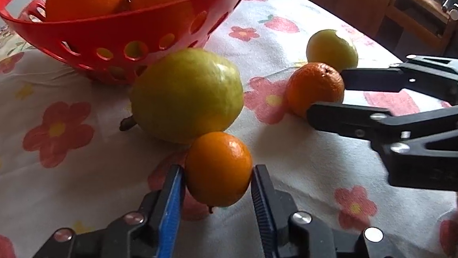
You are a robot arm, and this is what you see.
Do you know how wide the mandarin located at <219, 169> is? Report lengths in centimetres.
3.4 centimetres
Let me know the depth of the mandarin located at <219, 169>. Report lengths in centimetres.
11.0 centimetres
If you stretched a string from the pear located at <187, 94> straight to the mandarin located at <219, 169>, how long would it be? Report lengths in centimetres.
4.2 centimetres
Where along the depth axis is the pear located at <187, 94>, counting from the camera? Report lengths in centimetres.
12.5 centimetres
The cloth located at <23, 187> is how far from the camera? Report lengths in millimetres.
123 millimetres
